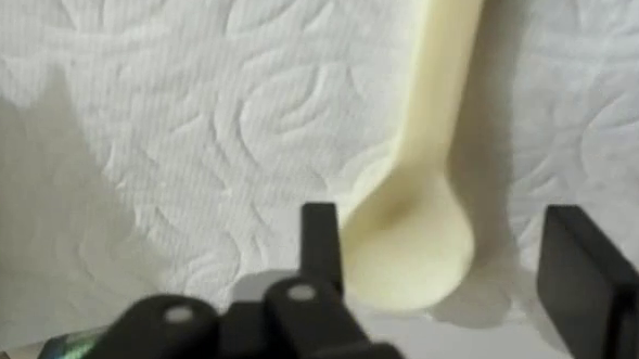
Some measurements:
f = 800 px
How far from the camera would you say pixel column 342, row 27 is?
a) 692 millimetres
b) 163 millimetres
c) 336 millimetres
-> b)
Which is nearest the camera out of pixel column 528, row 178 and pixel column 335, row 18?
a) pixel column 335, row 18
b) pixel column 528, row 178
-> a)
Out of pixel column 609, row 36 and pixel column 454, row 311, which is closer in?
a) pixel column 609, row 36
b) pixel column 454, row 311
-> a)
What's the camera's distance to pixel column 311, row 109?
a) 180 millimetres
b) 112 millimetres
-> a)
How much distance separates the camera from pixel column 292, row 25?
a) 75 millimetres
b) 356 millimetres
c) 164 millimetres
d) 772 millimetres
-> c)
